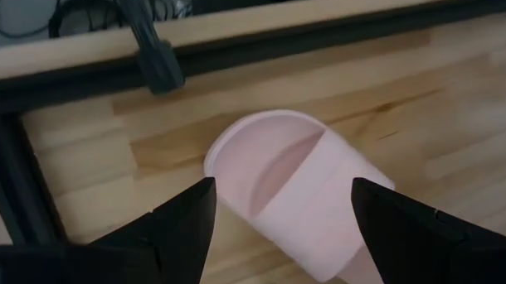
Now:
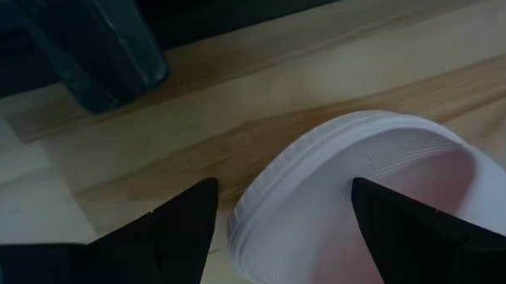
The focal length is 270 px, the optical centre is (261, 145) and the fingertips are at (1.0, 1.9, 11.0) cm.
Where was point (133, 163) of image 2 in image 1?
[161, 130]
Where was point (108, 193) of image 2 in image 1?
[147, 144]
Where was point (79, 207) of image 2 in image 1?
[131, 151]
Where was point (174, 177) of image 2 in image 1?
[180, 140]
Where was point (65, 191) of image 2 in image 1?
[127, 141]
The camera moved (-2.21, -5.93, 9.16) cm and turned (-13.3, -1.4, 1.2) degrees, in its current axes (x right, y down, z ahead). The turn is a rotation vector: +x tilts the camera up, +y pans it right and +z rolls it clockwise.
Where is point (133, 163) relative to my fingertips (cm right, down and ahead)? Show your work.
Same point in image 1: (161, 130)
Lens distortion: small
Corrected for the turn = (161, 130) rotated by (13.3, 1.4, -1.2) degrees = (164, 68)
Disparity in y = 68 - 163 = -95 px
Pixels from centre = 68 - 145 = -77 px
Depth = (focal length × move down - pixels from centre × move ahead) / disparity = (270 × (-5.93) - (-77) × 9.16) / (-95) = (-1601.1 - (-705.32)) / (-95) = -895.78 / (-95) = 9.4 cm
Right of the camera = (x - centre x) × depth / focal length = (133 - 261) × 9.4 / 270 = -4.5 cm
Down from the camera = (y - centre y) × depth / focal length = (163 - 145) × 9.4 / 270 = 0.6 cm
Offset = (right, down, depth) - fingertips = (-4.5, 0.6, 9.4) - (1.0, 1.9, 11.0) = (-5.5, -1.3, -1.6) cm
Would the fingertips close on that exact spot? no
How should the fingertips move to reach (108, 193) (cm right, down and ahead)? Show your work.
Same point in image 1: (147, 144)
Lens distortion: small
Corrected for the turn = (147, 144) rotated by (13.3, 1.4, -1.2) degrees = (151, 83)
Disparity in y = 83 - 193 = -110 px
Pixels from centre = 83 - 145 = -62 px
Depth = (focal length × move down - pixels from centre × move ahead) / disparity = (270 × (-5.93) - (-62) × 9.16) / (-110) = (-1601.1 - (-567.92)) / (-110) = -1033.18 / (-110) = 9.4 cm
Right of the camera = (x - centre x) × depth / focal length = (108 - 261) × 9.4 / 270 = -5.3 cm
Down from the camera = (y - centre y) × depth / focal length = (193 - 145) × 9.4 / 270 = 1.7 cm
Offset = (right, down, depth) - fingertips = (-5.3, 1.7, 9.4) - (1.0, 1.9, 11.0) = (-6.3, -0.2, -1.6) cm
Would the fingertips close on that exact spot? no
